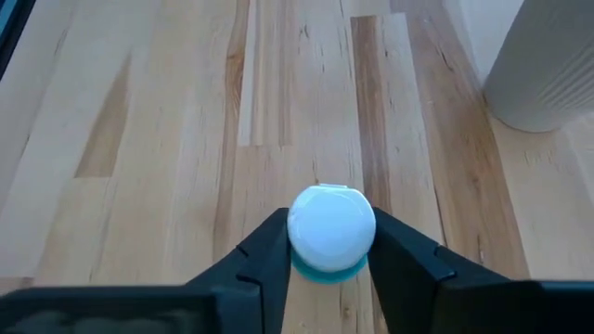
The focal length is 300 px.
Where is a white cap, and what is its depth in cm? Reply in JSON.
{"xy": [330, 222], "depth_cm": 9.0}
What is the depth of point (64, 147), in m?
0.236
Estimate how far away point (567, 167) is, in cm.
18.6
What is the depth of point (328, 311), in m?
0.172
